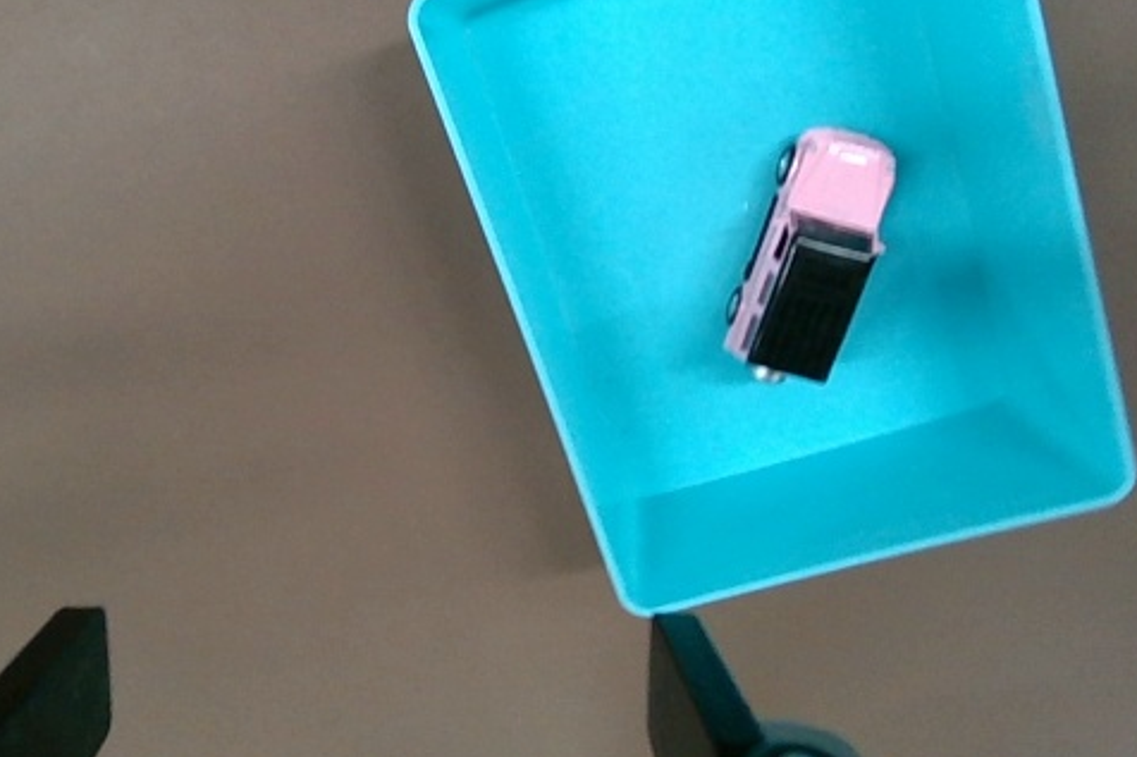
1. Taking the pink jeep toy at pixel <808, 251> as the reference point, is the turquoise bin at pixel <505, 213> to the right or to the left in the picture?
left
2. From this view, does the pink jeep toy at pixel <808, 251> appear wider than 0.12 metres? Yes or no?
no
